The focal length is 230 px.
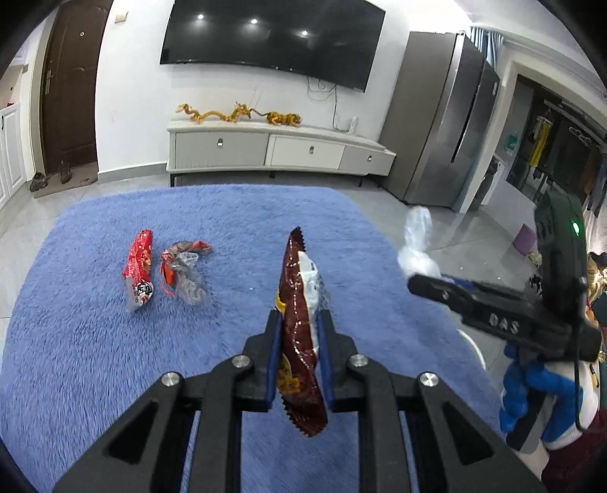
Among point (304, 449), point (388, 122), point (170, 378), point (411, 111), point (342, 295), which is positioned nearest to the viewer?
point (170, 378)

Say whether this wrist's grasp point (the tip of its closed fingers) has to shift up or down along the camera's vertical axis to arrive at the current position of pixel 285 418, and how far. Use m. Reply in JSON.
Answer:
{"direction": "down", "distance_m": 0.092}

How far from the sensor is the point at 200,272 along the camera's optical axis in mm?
245

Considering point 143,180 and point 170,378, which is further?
point 143,180

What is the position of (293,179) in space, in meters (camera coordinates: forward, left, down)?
(1.726, 0.048, -0.586)

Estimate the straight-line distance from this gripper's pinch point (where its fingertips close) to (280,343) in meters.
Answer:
0.035

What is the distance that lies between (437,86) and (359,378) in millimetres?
2152

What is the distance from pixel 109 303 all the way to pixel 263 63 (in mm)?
1641

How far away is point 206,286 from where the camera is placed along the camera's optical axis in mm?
232

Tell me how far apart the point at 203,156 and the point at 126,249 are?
1213 mm

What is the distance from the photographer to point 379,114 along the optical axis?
1815 mm

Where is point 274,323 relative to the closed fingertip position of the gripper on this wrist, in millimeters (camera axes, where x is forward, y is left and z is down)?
(-28, 11, -4)

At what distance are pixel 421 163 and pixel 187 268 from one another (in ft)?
6.572

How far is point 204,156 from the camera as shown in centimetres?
124.2

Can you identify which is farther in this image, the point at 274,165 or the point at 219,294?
the point at 274,165

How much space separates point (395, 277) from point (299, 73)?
64.73 inches

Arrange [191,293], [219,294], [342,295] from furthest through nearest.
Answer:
[342,295] > [219,294] > [191,293]

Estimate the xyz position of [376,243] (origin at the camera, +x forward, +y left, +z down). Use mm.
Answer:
(364, -124, -20)

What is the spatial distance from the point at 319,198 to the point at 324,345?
38.2 cm

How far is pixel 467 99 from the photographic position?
126.5 cm

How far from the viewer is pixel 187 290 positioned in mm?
190

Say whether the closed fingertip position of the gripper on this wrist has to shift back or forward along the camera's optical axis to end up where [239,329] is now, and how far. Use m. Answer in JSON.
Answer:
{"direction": "forward", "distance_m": 0.074}

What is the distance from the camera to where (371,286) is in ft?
0.934

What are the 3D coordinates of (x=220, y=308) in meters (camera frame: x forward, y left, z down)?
(0.216, 0.079, 0.052)

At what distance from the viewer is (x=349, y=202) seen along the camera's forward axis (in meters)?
0.461

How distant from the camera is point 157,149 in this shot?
127.2 cm

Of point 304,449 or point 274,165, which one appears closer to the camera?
point 304,449
